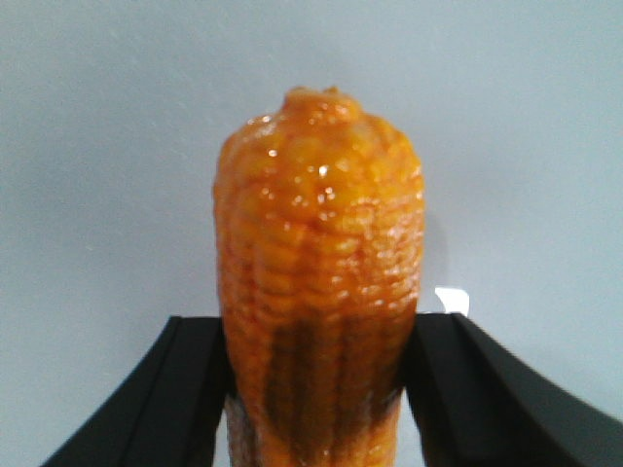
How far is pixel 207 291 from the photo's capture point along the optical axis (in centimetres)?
15.4

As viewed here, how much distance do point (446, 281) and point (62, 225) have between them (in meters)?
0.121

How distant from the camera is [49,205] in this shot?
0.149 meters

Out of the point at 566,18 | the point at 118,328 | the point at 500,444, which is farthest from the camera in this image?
the point at 118,328

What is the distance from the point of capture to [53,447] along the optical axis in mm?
166

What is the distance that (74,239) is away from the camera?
0.151m

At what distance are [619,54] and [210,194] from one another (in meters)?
0.124

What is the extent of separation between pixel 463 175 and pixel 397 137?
0.054 meters

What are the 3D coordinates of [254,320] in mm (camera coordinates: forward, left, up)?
(91, 10, -19)

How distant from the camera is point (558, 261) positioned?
0.148 metres

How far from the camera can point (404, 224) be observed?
0.089 metres

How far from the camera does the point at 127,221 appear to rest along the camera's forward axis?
5.89 inches

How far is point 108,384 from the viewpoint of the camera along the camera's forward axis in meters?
0.161

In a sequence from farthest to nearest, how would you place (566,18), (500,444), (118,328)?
1. (118,328)
2. (566,18)
3. (500,444)

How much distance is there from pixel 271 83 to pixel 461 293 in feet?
0.286

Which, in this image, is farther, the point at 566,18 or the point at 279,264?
the point at 566,18

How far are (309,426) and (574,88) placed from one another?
0.384ft

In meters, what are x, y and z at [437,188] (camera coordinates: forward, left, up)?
(0.145, -0.039, 0.010)

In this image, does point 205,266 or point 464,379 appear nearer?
point 464,379

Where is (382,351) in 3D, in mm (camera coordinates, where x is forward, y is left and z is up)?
(95, -15, -26)

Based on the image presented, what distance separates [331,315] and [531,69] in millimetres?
98

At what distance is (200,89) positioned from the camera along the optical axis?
14.1 centimetres

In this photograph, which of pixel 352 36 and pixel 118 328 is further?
pixel 118 328
